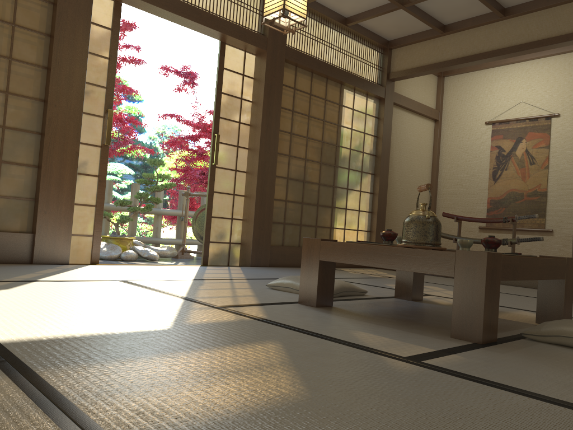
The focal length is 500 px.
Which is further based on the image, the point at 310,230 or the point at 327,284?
the point at 310,230

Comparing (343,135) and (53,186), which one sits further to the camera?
(343,135)

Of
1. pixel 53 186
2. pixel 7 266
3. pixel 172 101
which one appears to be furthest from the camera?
pixel 172 101

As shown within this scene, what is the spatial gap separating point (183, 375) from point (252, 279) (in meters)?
2.50

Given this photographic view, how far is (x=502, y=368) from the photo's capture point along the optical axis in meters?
1.52

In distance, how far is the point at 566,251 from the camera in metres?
6.08

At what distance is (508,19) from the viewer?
545 cm

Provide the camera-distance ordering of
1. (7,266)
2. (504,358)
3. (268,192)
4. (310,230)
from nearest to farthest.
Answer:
1. (504,358)
2. (7,266)
3. (268,192)
4. (310,230)

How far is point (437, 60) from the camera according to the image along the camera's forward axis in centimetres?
605

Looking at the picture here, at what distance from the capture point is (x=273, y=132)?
204 inches

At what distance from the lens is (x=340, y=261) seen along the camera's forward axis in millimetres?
2422

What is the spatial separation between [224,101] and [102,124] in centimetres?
131

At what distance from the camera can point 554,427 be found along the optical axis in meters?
1.04

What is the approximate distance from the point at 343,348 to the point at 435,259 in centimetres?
65

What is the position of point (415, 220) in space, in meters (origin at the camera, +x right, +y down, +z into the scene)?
(0.57, 0.03, 2.21)

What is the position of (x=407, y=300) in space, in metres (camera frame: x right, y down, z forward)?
(0.75, 0.54, 3.10)

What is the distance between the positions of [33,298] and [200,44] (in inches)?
407

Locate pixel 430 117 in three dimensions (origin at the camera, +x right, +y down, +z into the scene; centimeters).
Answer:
(212, -143, 729)

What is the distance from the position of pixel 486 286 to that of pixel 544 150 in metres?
5.24

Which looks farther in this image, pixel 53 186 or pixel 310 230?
pixel 310 230

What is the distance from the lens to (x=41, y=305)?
199 centimetres

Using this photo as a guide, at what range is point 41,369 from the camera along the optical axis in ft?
3.85

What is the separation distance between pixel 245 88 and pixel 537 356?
4111mm
